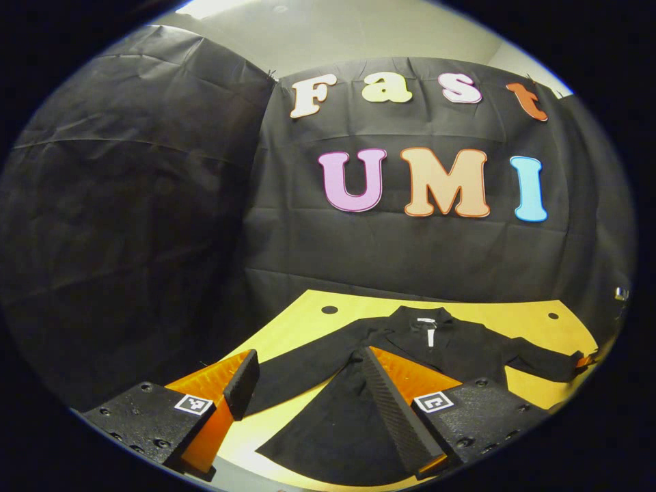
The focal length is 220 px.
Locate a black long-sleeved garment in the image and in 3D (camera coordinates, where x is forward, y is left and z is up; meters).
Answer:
(421, 342), at (0.449, -0.235, -0.267)

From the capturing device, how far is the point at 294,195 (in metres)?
0.975

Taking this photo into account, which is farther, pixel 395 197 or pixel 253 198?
pixel 253 198

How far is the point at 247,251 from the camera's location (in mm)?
1008

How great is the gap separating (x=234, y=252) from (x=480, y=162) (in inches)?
43.99

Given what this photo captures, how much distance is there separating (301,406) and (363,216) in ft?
2.520

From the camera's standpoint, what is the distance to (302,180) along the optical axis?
951 millimetres

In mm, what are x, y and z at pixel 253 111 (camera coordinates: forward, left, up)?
(857, 365, 792)

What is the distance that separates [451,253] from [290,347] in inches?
26.42

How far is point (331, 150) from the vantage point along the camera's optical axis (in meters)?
0.872

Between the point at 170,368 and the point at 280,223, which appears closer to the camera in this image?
the point at 170,368

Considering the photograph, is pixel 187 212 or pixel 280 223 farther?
pixel 280 223

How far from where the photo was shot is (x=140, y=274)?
0.418 m

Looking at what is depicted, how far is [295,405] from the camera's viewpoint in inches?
10.40

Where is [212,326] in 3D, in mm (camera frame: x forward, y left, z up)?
(717, 455, -365)

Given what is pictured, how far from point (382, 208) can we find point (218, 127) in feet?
2.533

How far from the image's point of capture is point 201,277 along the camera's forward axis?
2.238 ft

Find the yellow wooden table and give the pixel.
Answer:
[529, 318]

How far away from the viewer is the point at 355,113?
790mm
